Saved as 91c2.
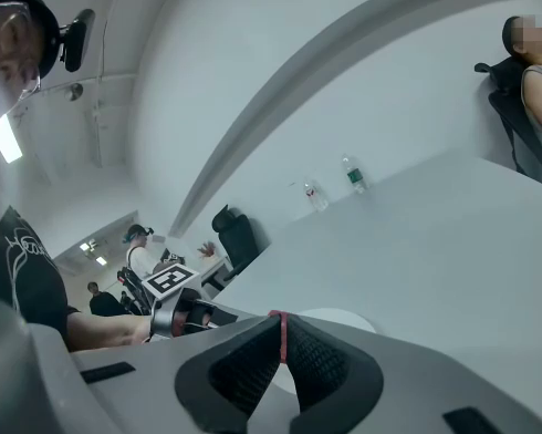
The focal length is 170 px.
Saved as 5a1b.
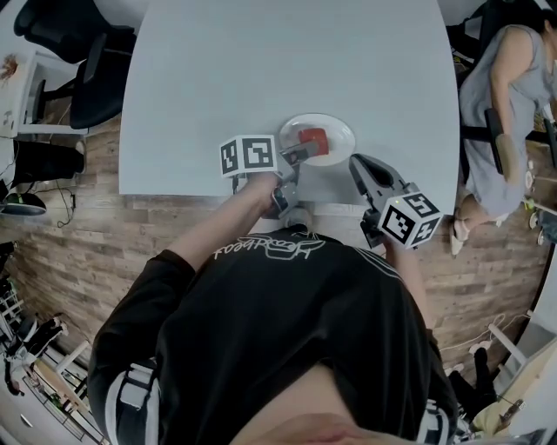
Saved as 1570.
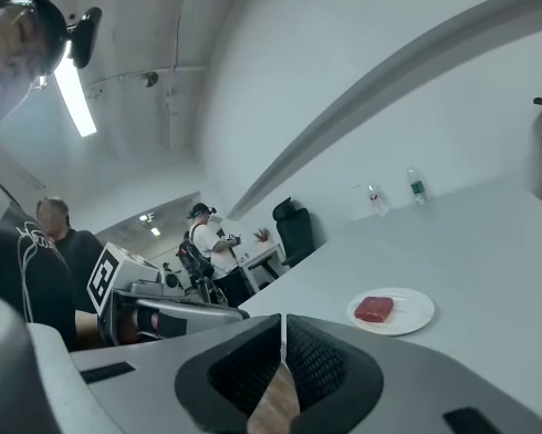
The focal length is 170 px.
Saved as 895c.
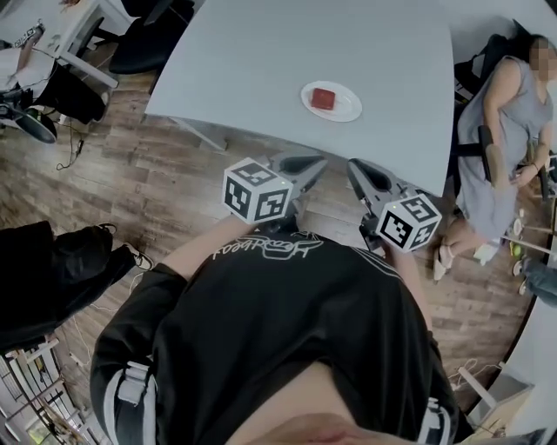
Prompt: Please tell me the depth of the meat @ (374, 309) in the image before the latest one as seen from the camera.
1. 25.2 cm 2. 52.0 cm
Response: 1.

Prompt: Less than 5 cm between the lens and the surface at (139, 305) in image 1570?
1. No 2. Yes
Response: 1.

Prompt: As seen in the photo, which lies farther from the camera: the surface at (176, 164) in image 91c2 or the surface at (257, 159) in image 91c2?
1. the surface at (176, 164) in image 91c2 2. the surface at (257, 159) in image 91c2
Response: 1.

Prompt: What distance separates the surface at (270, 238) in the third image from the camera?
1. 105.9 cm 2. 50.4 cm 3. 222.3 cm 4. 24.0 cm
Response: 3.

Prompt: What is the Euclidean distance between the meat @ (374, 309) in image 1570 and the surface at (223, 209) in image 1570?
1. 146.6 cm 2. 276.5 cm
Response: 2.

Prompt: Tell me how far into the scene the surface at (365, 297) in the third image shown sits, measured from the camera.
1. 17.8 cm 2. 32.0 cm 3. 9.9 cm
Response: 2.

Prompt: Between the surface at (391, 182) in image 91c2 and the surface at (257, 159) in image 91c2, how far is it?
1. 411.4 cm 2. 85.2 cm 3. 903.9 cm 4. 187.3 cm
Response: 2.

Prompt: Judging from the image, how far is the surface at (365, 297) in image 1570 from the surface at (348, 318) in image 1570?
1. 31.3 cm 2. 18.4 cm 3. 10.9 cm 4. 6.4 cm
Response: 4.

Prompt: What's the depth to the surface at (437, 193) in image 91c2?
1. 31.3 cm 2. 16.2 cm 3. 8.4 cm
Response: 1.

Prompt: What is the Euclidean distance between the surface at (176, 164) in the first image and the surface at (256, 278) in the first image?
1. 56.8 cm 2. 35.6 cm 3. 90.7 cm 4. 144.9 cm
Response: 4.

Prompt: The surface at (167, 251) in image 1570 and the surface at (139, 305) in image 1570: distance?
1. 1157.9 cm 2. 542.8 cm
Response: 2.

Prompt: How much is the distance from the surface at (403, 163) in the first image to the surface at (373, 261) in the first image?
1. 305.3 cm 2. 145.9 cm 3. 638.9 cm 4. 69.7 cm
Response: 4.

